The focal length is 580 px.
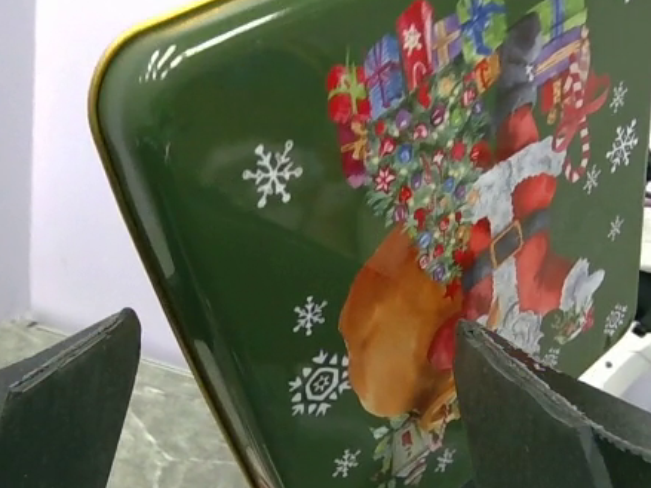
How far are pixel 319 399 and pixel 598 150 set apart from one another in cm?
12.1

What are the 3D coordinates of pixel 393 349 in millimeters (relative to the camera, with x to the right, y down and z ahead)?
(18, 28, 152)

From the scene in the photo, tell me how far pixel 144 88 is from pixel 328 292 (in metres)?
0.060

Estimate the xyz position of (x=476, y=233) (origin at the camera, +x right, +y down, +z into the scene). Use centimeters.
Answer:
(4.1, -0.3, 16.0)

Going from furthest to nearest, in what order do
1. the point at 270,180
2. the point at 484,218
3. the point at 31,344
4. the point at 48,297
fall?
the point at 48,297
the point at 31,344
the point at 484,218
the point at 270,180

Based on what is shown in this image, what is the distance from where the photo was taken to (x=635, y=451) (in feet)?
0.228

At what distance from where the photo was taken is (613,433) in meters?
0.078

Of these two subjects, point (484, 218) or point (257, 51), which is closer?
point (257, 51)

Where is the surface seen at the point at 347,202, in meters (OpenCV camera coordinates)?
(0.005, -0.009, 0.127)

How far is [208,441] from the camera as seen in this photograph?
0.752 metres

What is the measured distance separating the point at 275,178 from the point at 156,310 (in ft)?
2.894

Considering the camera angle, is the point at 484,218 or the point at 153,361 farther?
the point at 153,361

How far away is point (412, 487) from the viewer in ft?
0.577

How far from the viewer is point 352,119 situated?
0.121m

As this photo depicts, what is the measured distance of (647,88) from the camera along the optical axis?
0.637ft

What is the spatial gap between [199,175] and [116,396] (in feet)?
0.197

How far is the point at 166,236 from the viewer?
0.350 ft

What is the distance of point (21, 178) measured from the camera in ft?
2.966

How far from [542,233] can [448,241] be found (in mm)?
44

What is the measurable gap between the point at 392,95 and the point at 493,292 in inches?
2.95

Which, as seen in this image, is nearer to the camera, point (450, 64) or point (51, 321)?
point (450, 64)

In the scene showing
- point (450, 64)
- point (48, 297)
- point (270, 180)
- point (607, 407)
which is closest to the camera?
point (607, 407)

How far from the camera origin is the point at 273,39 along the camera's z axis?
0.106 m
